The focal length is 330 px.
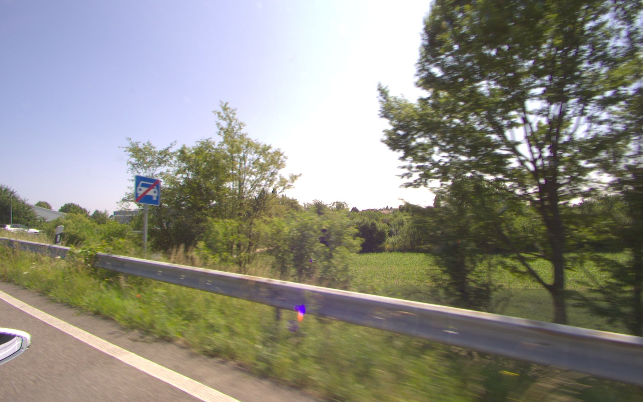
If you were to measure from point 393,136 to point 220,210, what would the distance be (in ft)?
26.1

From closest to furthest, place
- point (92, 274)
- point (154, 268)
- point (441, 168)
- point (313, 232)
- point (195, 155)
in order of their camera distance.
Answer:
point (154, 268)
point (92, 274)
point (441, 168)
point (313, 232)
point (195, 155)

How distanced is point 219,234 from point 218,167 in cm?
431

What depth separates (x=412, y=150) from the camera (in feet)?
26.2

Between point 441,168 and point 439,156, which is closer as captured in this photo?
point 441,168

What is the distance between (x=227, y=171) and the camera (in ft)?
47.9

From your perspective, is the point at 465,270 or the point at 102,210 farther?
the point at 102,210

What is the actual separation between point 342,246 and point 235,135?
6.50m

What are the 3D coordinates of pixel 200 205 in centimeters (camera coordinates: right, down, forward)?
(-496, -8, 1341)

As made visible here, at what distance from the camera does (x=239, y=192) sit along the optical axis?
1248cm

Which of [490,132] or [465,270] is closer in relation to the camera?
[465,270]

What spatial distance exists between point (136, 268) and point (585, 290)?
103ft

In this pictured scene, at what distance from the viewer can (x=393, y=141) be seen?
8.17 m

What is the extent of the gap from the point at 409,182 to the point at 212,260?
20.3 feet

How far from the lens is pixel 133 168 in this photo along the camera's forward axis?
578 inches

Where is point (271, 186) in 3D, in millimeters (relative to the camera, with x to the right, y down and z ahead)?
(-2144, -864, 14023)

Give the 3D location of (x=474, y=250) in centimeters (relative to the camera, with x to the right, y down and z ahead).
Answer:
(312, 84, 673)

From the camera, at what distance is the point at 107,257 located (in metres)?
6.58

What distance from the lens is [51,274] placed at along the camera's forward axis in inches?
255

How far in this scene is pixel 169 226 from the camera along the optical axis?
1507 cm

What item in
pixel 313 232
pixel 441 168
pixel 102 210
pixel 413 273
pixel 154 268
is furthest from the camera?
pixel 102 210

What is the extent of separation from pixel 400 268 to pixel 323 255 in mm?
29605

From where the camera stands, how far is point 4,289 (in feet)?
21.4
